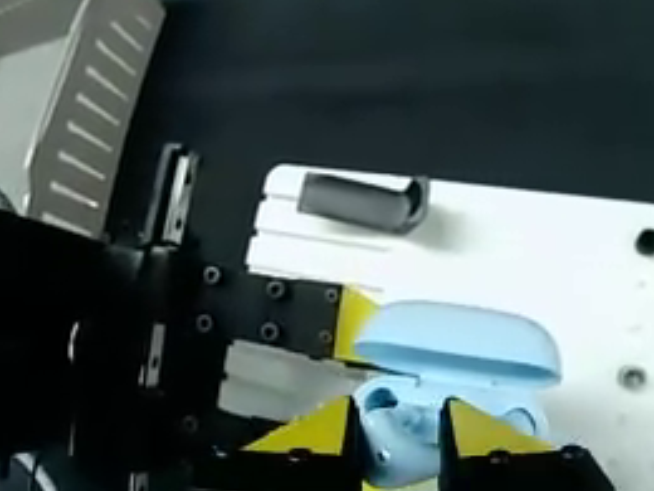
| d(the case at (454,338), point (149,8)) (centimetres) | 36 |
| farther one between point (652,316) and point (433,429) | point (652,316) |
| direct distance point (433,429)–point (169,371) (centimetres) | 9 |
| the case at (454,338) depth value (centimetres) | 11 |
